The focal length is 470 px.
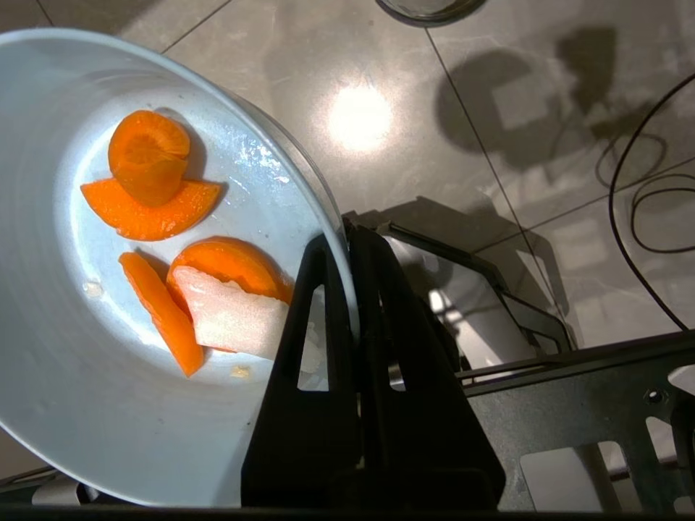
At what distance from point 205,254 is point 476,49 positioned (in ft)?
2.54

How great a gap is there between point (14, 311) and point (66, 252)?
0.074ft

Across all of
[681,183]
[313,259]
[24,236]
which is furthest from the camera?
[681,183]

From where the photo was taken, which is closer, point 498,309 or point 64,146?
point 64,146

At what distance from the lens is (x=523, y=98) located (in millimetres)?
787

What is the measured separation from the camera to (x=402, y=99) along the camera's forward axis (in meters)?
0.82

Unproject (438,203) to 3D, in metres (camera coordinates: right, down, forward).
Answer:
(0.162, -0.103, 0.860)

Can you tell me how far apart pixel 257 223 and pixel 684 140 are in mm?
878

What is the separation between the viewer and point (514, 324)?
67.9cm

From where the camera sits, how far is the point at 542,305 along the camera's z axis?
91.0 cm

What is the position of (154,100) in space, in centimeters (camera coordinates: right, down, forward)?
(-5.0, -4.1, 11.7)

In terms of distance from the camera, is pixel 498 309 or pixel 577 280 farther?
pixel 577 280

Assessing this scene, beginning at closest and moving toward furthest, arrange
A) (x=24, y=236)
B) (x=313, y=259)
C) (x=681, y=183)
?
1. (x=313, y=259)
2. (x=24, y=236)
3. (x=681, y=183)

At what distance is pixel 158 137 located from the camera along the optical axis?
0.11 metres

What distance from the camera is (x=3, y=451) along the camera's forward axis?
813 mm

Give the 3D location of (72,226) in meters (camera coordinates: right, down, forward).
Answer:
(-0.084, -0.011, 0.136)

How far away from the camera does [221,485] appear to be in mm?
126

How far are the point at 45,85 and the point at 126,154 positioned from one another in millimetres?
23

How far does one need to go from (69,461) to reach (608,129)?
870mm

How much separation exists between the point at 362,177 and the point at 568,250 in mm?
392

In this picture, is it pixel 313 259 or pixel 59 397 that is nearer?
pixel 313 259

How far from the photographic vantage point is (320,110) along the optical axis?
0.85 metres

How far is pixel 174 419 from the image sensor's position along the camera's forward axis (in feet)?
0.45
